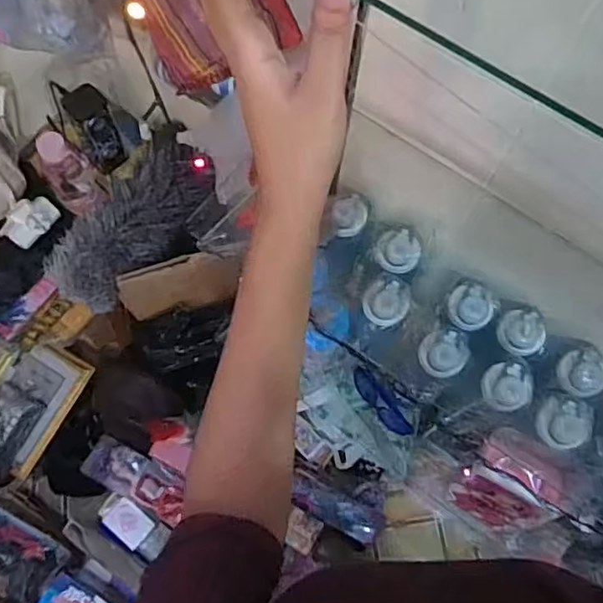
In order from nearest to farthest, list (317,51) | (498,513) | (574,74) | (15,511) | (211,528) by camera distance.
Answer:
(317,51) → (211,528) → (574,74) → (498,513) → (15,511)

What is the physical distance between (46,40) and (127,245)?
406 millimetres

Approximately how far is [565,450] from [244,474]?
1.749 feet

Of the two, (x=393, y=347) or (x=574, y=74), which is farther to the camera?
(x=393, y=347)

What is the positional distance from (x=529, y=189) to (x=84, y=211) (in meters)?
0.74

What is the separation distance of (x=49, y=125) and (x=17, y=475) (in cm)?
79.2

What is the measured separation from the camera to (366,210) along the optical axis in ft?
2.84

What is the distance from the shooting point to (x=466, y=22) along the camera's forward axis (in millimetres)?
553

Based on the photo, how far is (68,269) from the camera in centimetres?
102.7

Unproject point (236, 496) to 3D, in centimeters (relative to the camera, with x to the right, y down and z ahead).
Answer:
(-4.2, 12.6, 38.7)

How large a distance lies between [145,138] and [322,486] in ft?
2.64

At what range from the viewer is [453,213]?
2.601ft

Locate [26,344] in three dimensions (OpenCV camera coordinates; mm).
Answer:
(-478, 75, 1042)

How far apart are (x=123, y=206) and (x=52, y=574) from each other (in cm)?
77.2

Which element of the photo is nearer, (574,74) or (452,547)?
(574,74)

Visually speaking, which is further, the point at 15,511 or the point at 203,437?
the point at 15,511

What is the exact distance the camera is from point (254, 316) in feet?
1.16

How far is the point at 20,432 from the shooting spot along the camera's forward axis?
1.41m

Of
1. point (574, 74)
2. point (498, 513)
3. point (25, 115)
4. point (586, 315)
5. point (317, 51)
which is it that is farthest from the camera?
point (25, 115)

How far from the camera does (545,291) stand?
2.612 ft

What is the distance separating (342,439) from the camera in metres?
1.19

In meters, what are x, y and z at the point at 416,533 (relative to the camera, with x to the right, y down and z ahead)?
(0.281, 0.568, 1.467)

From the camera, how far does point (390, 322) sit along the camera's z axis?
805mm
